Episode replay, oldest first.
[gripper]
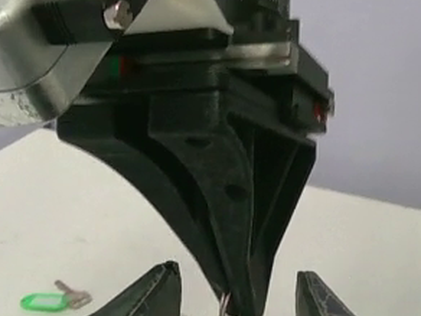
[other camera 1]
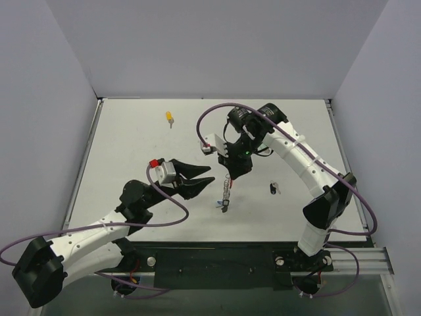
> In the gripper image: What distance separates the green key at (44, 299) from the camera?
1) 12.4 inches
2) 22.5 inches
2
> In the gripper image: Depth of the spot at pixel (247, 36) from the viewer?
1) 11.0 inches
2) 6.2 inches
2
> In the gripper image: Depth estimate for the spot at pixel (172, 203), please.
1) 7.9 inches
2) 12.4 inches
1
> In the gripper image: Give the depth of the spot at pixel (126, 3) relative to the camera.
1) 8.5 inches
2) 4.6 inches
2
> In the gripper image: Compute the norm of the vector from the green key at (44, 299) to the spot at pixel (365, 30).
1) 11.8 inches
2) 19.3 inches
2
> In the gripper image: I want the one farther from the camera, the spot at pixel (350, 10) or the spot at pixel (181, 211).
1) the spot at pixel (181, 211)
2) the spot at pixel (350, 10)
2
